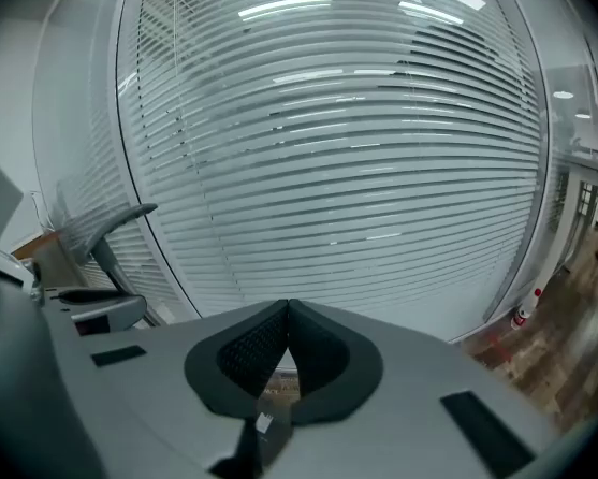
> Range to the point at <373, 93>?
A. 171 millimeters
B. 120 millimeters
A. 171 millimeters
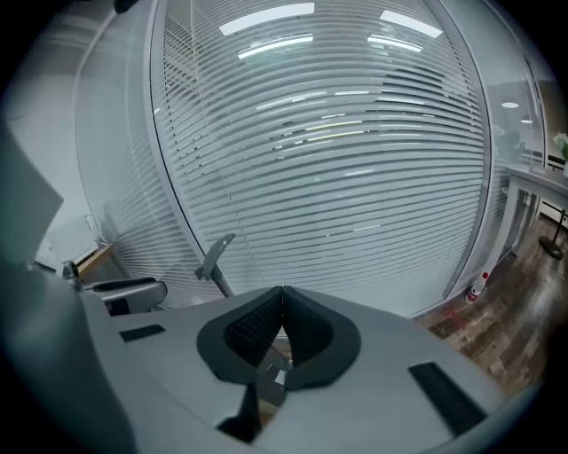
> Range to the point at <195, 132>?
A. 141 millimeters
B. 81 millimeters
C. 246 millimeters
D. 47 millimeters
C. 246 millimeters
